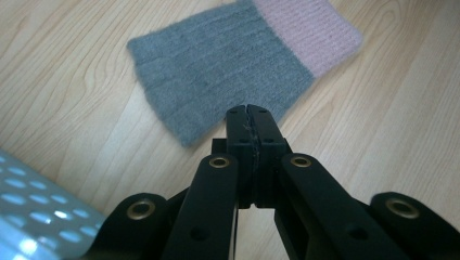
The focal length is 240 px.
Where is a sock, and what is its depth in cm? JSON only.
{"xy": [244, 54], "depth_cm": 17.2}
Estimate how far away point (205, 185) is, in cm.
6.6
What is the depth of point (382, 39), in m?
0.19
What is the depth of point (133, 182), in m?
0.15
